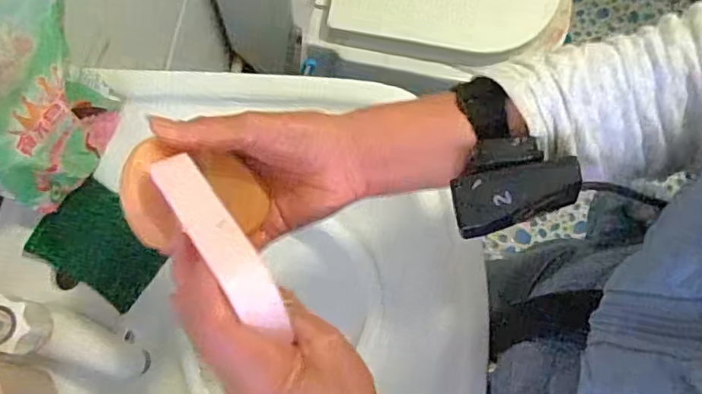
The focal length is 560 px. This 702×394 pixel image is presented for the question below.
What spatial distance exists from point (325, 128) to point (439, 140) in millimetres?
68

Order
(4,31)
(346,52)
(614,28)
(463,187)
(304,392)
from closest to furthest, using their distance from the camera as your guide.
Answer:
(304,392)
(463,187)
(4,31)
(346,52)
(614,28)

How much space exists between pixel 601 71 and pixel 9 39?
1.446 feet

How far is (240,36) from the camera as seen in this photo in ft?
3.761

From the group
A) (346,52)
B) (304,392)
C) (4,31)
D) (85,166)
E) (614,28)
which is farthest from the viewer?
(614,28)

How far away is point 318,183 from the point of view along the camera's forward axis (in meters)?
0.351

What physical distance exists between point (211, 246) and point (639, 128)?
244 millimetres

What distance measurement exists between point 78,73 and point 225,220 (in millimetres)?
291

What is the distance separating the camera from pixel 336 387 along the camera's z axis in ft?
0.970

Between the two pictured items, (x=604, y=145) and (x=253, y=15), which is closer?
(x=604, y=145)

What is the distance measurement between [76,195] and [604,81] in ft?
1.472

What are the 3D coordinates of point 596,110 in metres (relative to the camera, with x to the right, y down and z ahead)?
(0.137, -0.048, 0.320)

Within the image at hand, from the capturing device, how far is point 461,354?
47.7 cm

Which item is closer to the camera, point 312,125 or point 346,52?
point 312,125

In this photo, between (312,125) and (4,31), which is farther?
(4,31)

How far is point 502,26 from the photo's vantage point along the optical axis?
1.140 m

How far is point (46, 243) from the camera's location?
50.5 cm

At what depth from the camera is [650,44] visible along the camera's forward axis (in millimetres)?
313

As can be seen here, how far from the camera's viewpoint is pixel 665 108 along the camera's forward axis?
0.315 metres

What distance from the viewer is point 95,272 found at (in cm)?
50.8

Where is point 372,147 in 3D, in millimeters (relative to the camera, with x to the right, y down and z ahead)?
(13, -29, 342)

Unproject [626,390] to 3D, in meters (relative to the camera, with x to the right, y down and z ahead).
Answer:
(0.120, 0.084, 0.240)

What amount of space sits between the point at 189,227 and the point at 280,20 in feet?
3.098
